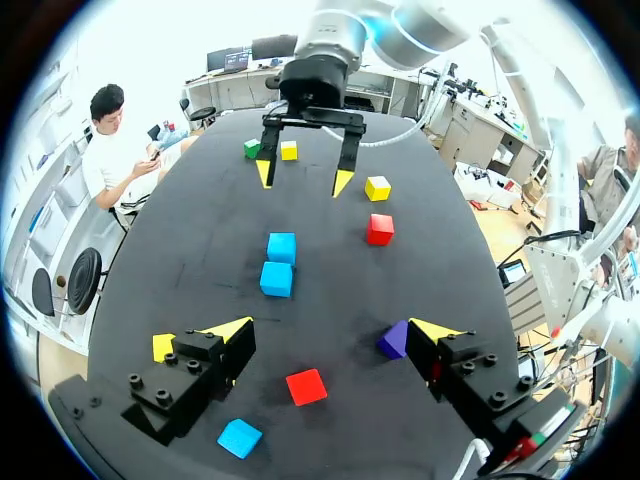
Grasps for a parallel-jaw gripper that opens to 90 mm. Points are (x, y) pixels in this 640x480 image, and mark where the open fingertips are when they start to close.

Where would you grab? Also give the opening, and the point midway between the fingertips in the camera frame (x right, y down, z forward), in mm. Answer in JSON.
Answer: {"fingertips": [[257, 281], [301, 285]], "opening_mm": 53, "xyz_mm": [-60, 45, 238]}

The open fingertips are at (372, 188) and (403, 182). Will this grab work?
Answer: No

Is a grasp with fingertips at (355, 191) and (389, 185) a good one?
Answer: Yes

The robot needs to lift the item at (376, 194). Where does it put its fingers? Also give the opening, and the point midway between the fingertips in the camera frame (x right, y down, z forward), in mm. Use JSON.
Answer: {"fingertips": [[363, 181], [386, 206]], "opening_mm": 68, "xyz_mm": [76, -88, 344]}

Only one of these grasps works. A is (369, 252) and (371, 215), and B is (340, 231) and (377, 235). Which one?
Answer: A

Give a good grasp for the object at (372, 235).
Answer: [[359, 231], [395, 236]]

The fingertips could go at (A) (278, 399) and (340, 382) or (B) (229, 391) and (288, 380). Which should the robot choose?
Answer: A

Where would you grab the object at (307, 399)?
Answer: [[282, 393], [331, 378]]

